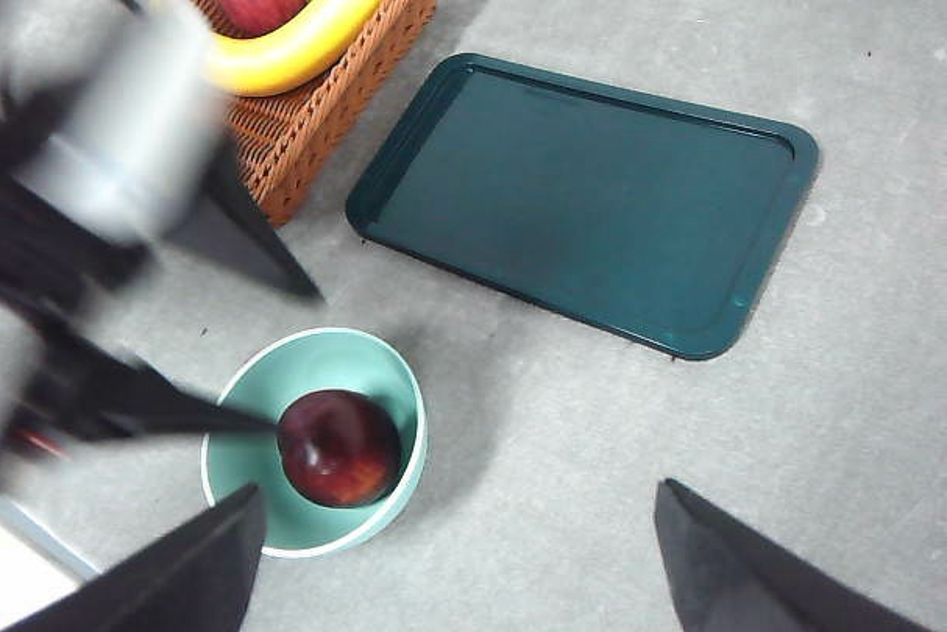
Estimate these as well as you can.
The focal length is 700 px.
The gripper's remaining advance to be level with the dark green tray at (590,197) is 0.336m.
The left-right offset of the dark green tray with respect to the end effector is 0.081m right.
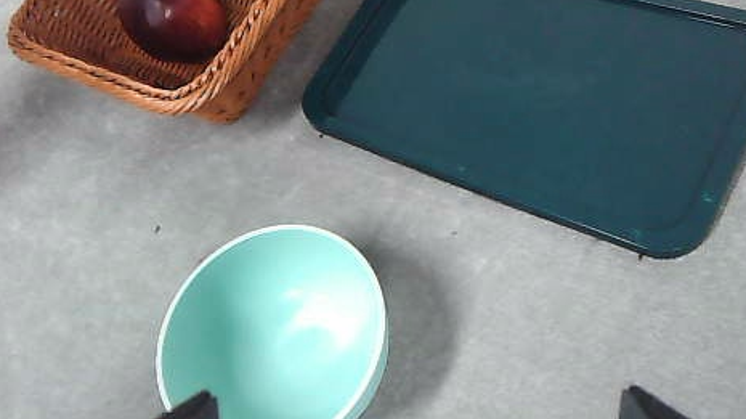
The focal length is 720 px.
The gripper's remaining advance to be level with the bowl at (273,342) is 0.252m.
The left-right offset of the bowl at (273,342) with respect to the end effector is 0.082m left.
